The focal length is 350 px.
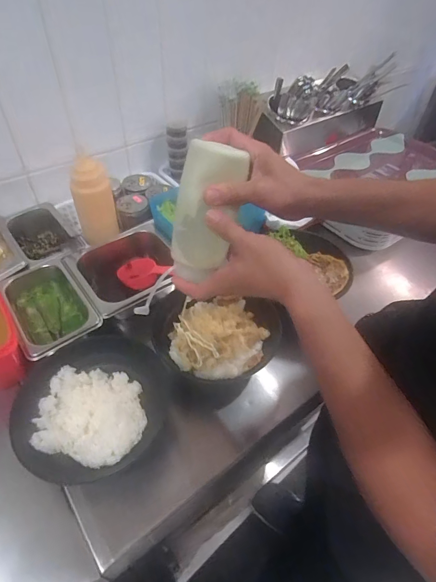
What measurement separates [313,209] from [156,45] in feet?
1.771

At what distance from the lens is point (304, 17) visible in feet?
2.924

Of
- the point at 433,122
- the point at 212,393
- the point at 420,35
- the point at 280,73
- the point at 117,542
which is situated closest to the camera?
the point at 117,542

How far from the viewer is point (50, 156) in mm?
679

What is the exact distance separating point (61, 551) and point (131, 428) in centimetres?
13.9

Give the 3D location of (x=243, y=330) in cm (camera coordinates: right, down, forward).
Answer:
(3.6, 5.7, 50.9)

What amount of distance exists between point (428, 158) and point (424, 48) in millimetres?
582

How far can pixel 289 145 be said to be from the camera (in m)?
0.853

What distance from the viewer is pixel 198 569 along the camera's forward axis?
1.006 metres

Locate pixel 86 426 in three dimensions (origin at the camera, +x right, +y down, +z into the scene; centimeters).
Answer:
(-16.5, 17.0, 44.5)

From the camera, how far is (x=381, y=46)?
3.644ft

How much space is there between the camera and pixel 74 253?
0.618 m

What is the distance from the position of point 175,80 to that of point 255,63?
245 mm

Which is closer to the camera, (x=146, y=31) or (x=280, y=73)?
(x=146, y=31)

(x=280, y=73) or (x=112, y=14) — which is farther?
(x=280, y=73)

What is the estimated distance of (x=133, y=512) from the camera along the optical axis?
41.3 cm

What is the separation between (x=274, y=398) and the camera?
0.512 m

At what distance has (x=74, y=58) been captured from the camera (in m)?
0.620

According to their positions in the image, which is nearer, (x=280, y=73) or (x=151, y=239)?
(x=151, y=239)

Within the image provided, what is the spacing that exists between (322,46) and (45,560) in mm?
1253

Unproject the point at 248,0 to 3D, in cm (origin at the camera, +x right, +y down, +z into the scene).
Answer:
(6.4, -61.8, 74.9)

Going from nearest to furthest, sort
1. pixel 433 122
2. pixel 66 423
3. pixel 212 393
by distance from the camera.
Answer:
pixel 66 423 < pixel 212 393 < pixel 433 122

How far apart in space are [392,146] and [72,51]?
79.9 centimetres
